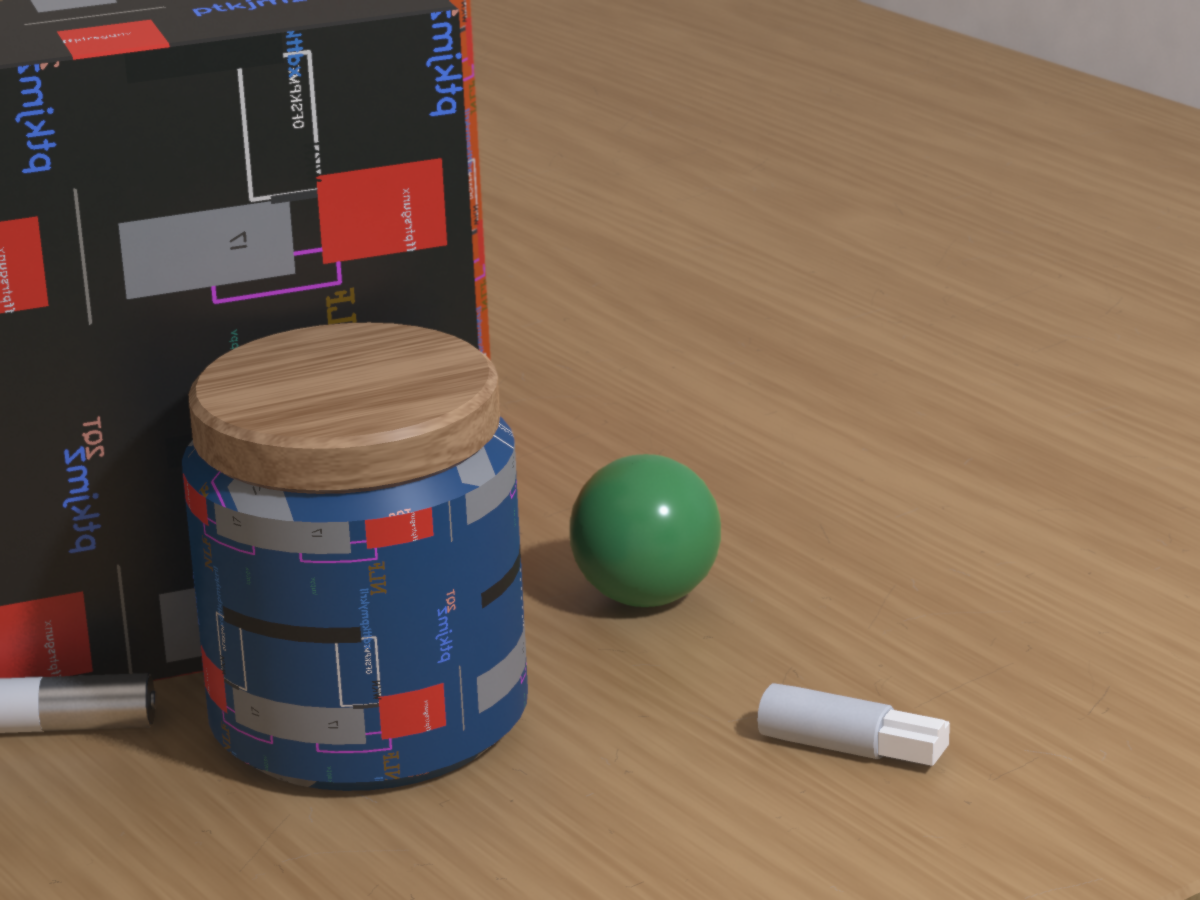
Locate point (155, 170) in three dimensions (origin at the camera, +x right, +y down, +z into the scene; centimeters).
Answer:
(-11.3, -7.1, 76.8)

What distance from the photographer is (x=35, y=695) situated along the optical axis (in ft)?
2.603

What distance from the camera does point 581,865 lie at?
73.1 centimetres

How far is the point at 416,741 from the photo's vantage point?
0.758m

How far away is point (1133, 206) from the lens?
1.137 metres

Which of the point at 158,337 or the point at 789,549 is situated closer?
the point at 158,337

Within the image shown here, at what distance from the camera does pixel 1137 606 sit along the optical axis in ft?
2.765

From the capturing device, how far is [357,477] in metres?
0.729

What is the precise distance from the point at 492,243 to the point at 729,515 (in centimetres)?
25.3

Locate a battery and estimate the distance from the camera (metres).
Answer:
[77, 702], 0.793 metres

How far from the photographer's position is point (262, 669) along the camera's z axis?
0.753 m

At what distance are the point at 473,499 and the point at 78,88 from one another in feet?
0.467

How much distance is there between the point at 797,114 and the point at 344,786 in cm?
55.8

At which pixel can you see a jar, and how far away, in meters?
(356,555), 0.733 meters

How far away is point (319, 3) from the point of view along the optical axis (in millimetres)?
785

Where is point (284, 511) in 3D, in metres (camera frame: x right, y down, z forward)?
(-0.076, 0.015, 0.732)

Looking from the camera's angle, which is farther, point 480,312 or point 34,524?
point 480,312

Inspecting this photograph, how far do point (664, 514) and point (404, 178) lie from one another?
119 millimetres
